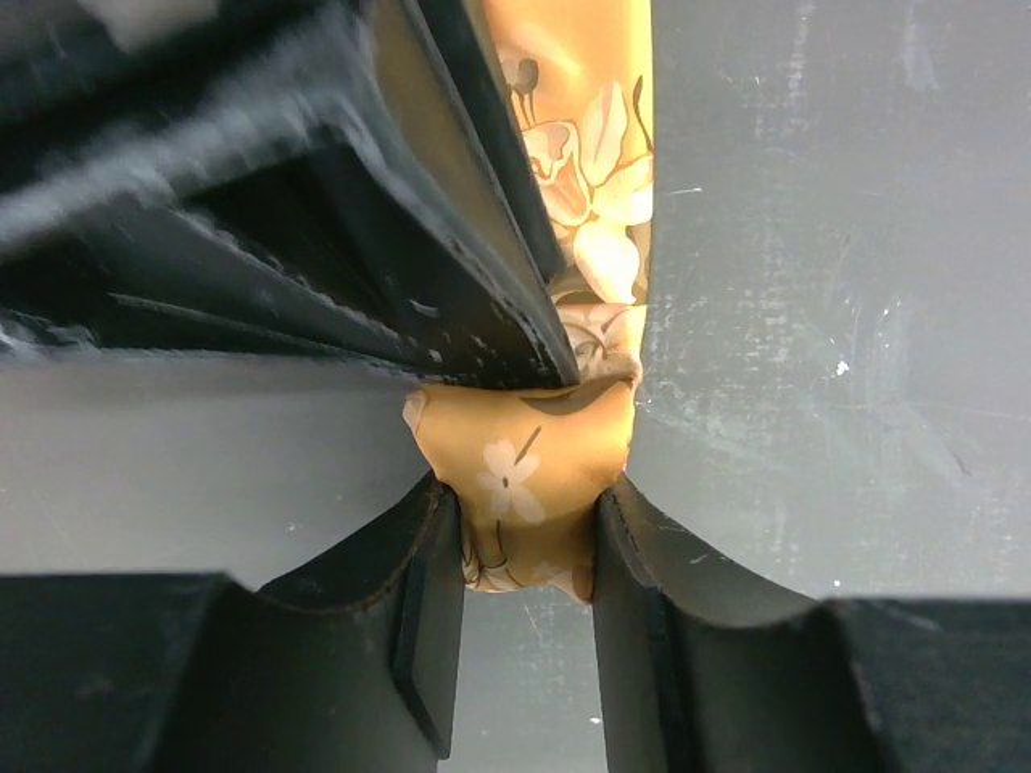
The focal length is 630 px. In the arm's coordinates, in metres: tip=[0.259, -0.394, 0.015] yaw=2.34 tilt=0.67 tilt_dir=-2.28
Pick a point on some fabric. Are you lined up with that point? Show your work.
Fabric: at (527, 459)
Spot straight below the gripper: (527, 468)
Gap right in the picture: about 0.003 m
Gap up in the picture: about 0.013 m
Picture right, in the arm's axes = (cos(yaw), sin(yaw)) = (cos(2.34), sin(2.34)) = (-0.696, 0.718)
Picture up, in the arm's axes = (-sin(yaw), cos(yaw)) = (-0.718, -0.696)
Move = gap right * picture right + gap up * picture up = 0.003 * (-0.696, 0.718) + 0.013 * (-0.718, -0.696) = (-0.011, -0.007) m
Target = tip + move = (0.259, -0.394) + (-0.011, -0.007) = (0.248, -0.401) m
Distance to move = sqrt((-0.011)^2 + (-0.007)^2) = 0.013 m
Lined up (within 0.02 m)? 0.013 < 0.02, so yes
